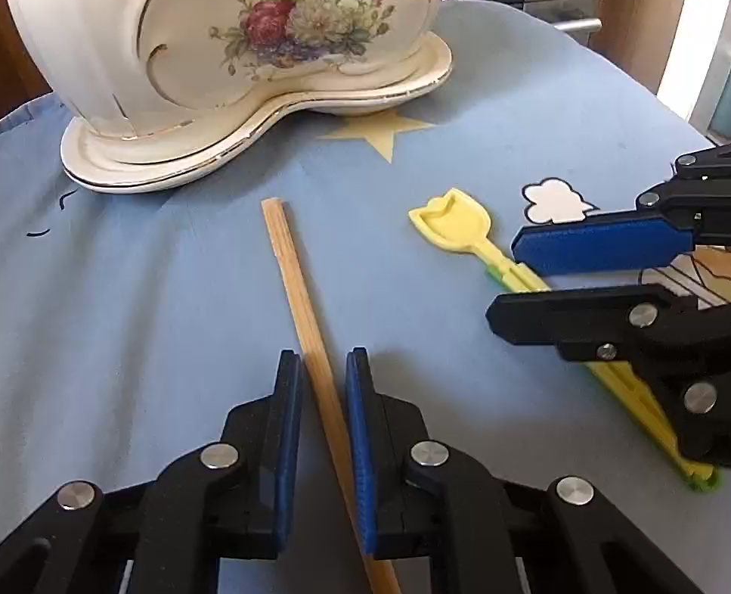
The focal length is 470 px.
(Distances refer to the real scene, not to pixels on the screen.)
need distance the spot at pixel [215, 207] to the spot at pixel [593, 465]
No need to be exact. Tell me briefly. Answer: It's about 15 centimeters.
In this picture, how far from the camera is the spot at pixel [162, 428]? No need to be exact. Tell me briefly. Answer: Around 12 centimeters.
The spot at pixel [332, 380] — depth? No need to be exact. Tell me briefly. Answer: Its depth is about 13 centimeters.
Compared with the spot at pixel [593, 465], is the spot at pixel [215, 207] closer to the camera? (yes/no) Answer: no
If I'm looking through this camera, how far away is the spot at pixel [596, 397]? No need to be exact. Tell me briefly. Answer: It's roughly 12 centimeters from the lens.
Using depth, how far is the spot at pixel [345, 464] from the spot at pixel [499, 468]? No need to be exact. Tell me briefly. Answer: Around 4 centimeters.
